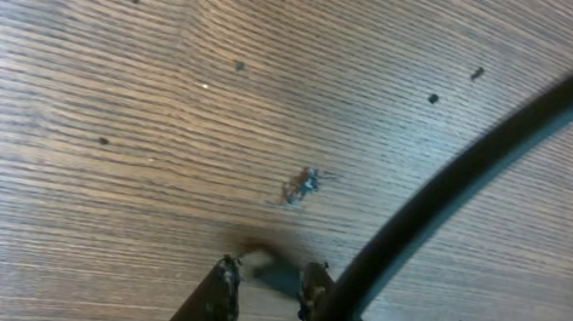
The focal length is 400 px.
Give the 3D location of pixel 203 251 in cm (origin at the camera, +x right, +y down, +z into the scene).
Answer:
(-3.4, 3.7, 16.2)

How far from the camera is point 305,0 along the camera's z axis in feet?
0.444

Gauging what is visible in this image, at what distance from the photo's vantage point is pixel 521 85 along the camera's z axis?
7.03 inches

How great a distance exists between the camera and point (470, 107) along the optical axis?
17.5 cm

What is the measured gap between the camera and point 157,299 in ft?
0.538

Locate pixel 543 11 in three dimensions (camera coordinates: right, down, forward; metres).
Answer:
(0.110, -0.064, 0.167)

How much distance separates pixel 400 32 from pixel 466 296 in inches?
6.10

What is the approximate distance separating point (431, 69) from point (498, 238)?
108 millimetres

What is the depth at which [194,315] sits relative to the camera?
67 millimetres

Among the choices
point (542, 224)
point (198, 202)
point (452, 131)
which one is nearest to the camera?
point (198, 202)

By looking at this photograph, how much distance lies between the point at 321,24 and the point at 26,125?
105mm

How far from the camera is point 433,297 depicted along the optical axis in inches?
8.48

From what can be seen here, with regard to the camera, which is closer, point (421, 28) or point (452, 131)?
point (421, 28)

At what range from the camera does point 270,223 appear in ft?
0.545

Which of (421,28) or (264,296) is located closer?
(421,28)

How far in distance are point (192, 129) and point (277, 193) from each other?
4.4cm

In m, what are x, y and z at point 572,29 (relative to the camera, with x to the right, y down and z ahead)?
(0.128, -0.059, 0.175)

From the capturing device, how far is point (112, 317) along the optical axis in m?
0.161

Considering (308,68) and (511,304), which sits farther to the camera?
(511,304)

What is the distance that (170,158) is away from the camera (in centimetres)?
14.2

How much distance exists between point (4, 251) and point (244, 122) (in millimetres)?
97

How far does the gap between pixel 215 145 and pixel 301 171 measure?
37 millimetres

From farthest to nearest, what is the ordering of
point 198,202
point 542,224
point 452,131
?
point 542,224
point 452,131
point 198,202
